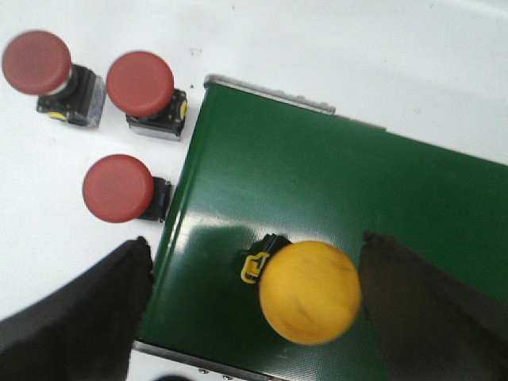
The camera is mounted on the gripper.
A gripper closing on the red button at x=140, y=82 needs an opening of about 4 centimeters.
